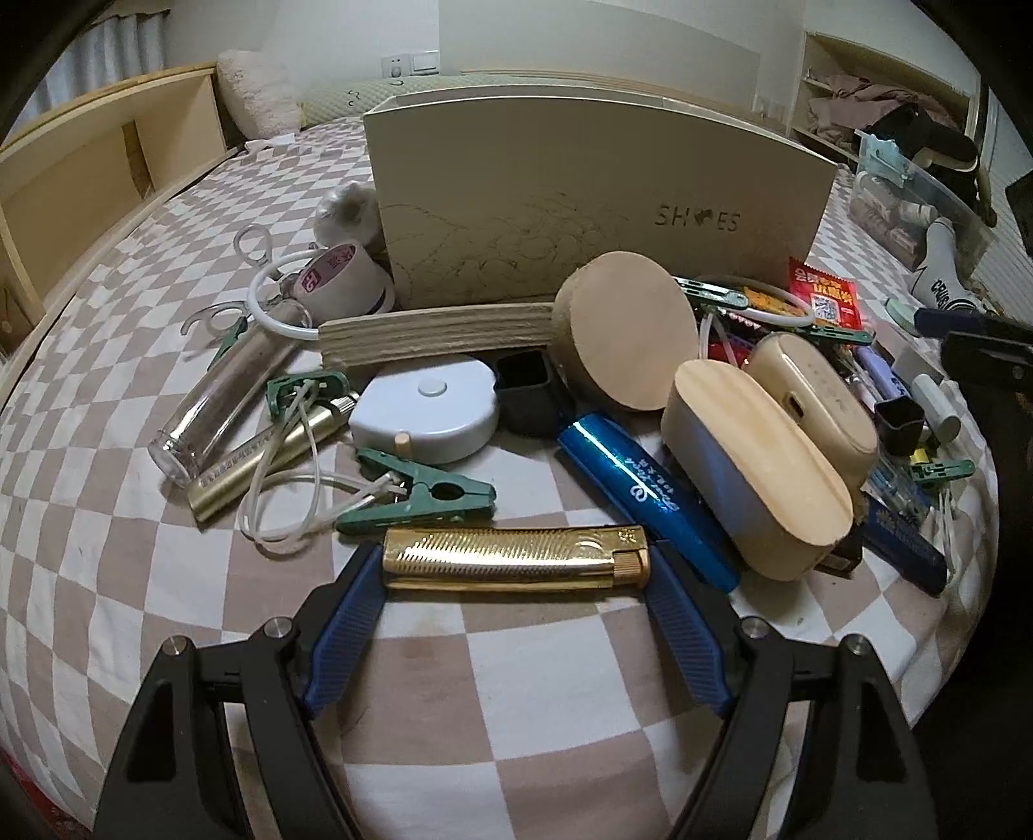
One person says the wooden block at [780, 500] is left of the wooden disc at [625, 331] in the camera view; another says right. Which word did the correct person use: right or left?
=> right
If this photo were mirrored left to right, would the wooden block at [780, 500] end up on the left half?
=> yes
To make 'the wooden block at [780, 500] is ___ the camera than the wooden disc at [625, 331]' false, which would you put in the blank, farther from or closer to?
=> farther from
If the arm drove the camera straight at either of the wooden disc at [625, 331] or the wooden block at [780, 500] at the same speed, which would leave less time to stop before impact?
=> the wooden block
